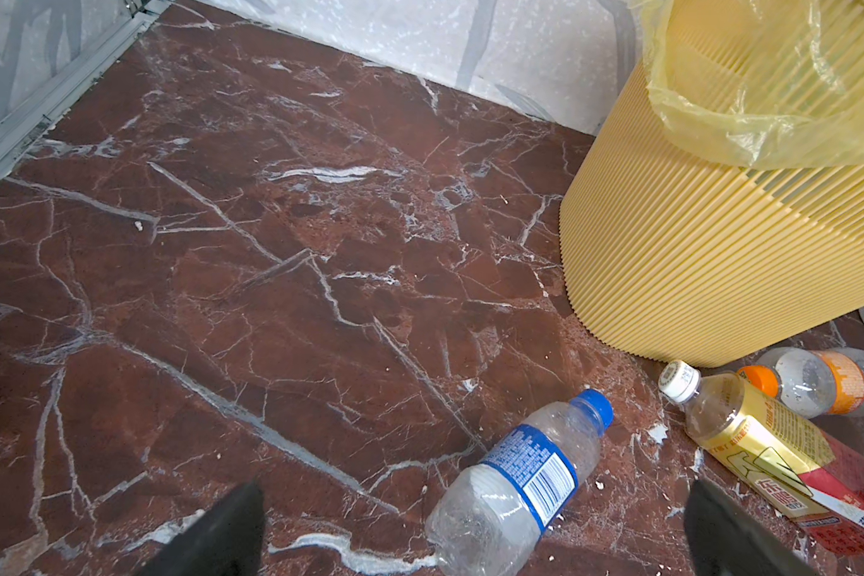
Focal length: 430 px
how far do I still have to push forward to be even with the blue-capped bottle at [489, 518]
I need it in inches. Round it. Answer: 4 in
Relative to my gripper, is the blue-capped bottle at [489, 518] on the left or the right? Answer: right
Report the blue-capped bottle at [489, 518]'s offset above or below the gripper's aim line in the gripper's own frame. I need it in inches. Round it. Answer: down 6 in
